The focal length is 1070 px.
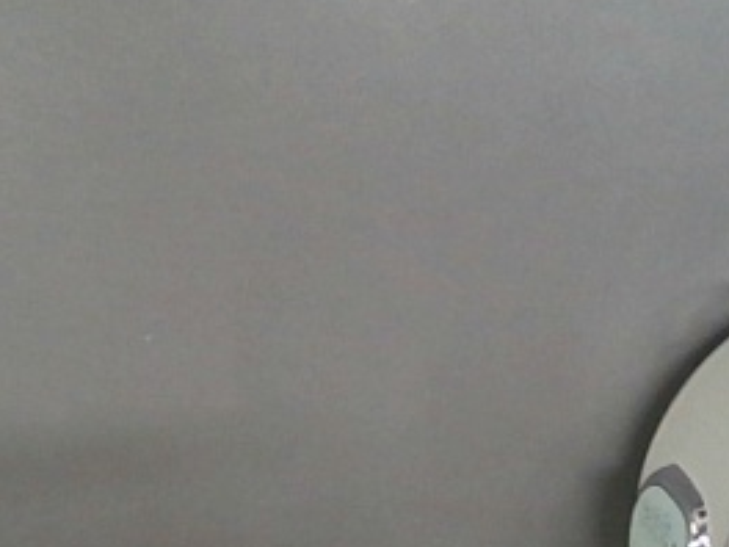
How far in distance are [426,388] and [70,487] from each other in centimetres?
19.9

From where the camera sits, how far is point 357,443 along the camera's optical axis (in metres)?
0.566

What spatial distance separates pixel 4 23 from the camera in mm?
528

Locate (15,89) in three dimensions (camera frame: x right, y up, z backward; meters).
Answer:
(-0.173, 0.090, -0.532)

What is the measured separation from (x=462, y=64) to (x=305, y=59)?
0.077 metres

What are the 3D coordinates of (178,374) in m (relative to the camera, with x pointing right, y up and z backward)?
(-0.098, -0.053, -0.556)

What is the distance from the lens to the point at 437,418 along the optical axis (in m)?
0.567

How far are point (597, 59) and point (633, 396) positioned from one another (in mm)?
174

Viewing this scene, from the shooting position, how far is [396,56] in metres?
0.541

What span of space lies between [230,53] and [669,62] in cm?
21.6

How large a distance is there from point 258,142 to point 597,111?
0.170 m

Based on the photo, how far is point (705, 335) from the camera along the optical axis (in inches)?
22.40

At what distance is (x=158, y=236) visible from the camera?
0.546 m

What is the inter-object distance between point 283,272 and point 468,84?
0.131m

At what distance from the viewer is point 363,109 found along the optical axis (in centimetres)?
54.3

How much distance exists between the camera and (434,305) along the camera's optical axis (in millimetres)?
559

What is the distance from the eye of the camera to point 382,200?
1.803 ft

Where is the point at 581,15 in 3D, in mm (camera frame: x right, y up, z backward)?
(105, 124, -543)
